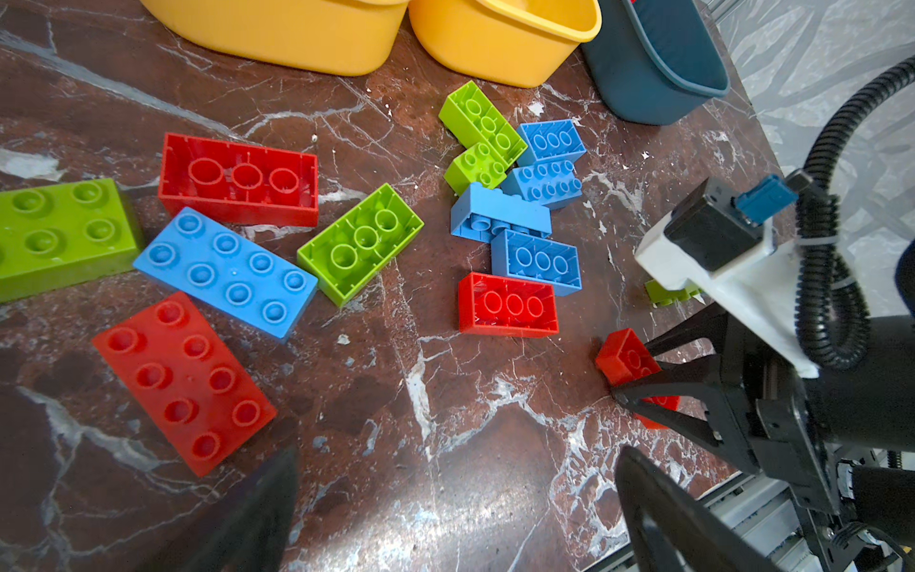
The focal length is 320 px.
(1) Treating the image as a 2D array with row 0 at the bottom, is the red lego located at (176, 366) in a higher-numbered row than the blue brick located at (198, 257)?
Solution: No
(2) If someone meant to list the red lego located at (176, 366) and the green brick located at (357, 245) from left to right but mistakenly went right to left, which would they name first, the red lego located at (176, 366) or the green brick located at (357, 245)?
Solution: The green brick
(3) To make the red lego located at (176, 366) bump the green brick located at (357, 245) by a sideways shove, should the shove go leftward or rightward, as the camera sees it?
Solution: Rightward
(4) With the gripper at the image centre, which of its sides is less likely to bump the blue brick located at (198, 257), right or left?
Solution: Right
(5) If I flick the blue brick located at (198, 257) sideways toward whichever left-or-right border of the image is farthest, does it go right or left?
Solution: Right
